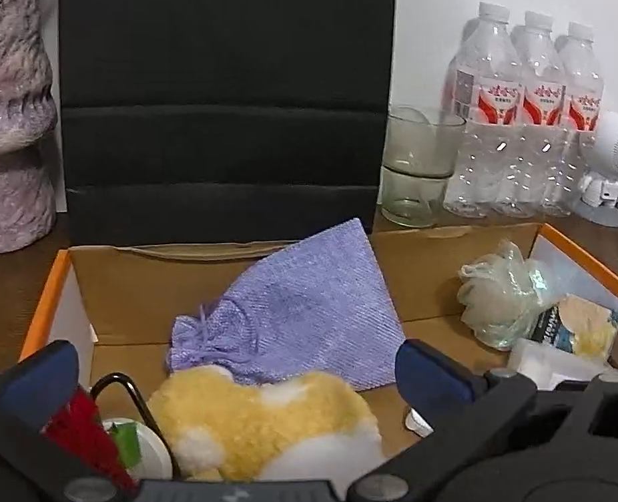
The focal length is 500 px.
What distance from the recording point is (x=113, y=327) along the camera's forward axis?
292 millimetres

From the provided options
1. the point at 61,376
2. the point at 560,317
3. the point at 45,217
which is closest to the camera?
the point at 61,376

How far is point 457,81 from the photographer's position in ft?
1.590

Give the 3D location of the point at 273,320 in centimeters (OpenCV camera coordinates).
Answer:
(-1.9, 3.8, 27.6)

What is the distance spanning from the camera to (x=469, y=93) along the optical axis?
469 millimetres

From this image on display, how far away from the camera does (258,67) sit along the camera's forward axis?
13.86 inches

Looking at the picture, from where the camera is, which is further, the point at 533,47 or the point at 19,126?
the point at 533,47

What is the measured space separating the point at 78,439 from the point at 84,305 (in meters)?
0.152

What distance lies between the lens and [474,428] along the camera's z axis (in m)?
0.080

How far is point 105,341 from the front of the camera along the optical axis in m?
0.294

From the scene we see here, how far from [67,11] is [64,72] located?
47 millimetres

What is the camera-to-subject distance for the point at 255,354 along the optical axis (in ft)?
0.890

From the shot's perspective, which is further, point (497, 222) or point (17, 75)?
point (497, 222)

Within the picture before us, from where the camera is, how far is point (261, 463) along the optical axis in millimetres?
175

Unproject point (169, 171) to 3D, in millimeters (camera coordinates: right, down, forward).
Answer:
(-108, -62, 374)

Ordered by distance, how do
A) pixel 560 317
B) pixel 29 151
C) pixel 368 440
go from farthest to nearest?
pixel 29 151, pixel 560 317, pixel 368 440

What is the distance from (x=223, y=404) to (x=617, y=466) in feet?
0.533

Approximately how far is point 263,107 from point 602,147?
1.384 ft

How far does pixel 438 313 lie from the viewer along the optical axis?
354 mm

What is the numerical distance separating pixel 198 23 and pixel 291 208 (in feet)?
0.540

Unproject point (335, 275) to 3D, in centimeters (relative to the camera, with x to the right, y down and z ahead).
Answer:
(1.5, 1.4, 28.3)

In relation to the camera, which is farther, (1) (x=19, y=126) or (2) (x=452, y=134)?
(2) (x=452, y=134)

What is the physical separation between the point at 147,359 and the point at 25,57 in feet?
0.840
